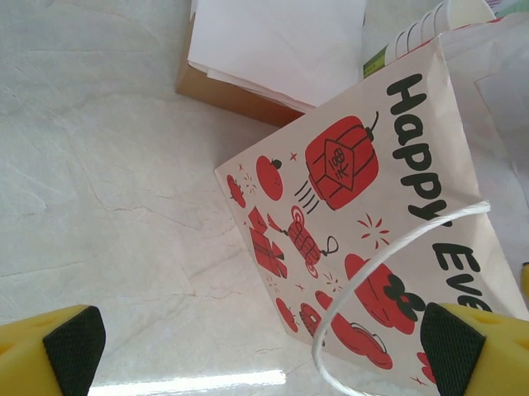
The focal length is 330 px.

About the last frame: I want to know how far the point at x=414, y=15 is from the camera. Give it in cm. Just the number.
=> 55.6
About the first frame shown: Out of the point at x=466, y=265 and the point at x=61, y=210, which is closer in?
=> point at x=466, y=265
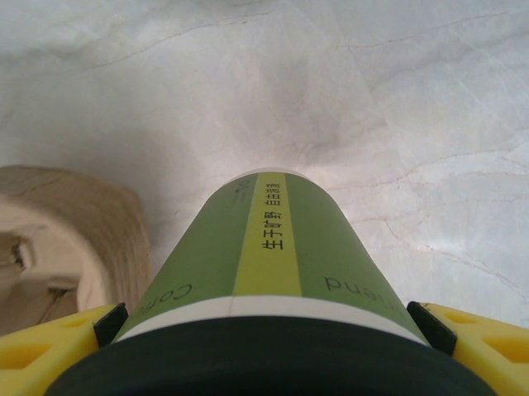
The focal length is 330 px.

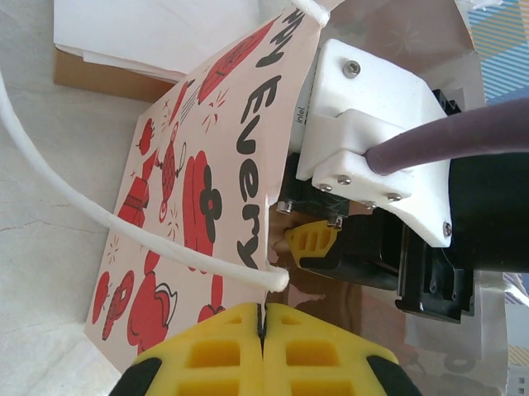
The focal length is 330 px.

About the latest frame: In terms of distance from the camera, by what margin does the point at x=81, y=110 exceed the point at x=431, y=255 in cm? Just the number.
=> 18.4
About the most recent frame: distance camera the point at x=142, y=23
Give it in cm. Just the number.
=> 29.2
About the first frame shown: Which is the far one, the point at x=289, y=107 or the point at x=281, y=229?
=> point at x=289, y=107
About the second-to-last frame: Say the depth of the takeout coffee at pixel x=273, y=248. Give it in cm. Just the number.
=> 7.5
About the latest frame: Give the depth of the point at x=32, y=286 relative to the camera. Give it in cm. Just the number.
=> 26.6
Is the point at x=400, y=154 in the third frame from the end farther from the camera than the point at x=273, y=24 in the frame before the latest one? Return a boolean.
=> False
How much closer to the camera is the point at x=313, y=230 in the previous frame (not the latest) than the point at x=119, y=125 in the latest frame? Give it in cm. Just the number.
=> 24.0
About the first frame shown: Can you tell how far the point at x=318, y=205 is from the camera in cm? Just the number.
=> 21.1
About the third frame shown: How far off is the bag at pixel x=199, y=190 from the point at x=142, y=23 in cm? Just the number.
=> 23.3
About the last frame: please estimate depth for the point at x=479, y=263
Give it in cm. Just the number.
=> 12.4
